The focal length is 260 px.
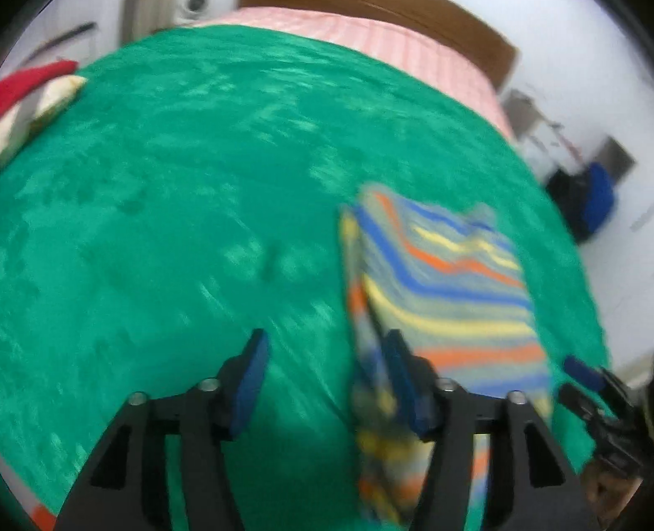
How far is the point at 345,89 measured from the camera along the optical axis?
376 millimetres

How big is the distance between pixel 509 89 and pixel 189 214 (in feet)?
7.252

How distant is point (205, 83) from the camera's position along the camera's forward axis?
263 millimetres

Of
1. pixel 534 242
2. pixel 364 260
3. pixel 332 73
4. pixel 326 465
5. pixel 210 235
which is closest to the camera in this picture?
pixel 326 465

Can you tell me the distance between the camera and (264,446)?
10.4 centimetres

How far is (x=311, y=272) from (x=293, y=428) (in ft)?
0.318

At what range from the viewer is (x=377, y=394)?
0.135 meters

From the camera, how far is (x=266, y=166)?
20.6 cm

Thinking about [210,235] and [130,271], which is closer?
[130,271]

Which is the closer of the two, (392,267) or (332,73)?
(392,267)

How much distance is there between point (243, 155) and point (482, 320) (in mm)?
255

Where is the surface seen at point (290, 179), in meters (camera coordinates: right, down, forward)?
(-0.031, -0.072, 0.206)

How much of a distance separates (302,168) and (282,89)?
0.629 ft

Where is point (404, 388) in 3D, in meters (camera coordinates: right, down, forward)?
(0.028, 0.045, 0.083)

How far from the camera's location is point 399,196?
23.6cm

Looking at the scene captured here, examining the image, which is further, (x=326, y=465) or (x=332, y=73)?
(x=332, y=73)

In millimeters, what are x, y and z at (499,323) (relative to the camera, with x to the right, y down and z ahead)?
(160, 54, 193)

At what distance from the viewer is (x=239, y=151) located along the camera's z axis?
0.677 ft

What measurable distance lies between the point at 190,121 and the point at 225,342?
231mm

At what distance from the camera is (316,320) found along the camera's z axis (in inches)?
5.91

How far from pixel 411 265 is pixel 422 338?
0.059 m

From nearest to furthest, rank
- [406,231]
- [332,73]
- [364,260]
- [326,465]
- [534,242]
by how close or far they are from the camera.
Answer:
[326,465] < [364,260] < [406,231] < [534,242] < [332,73]

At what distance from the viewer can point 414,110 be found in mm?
438
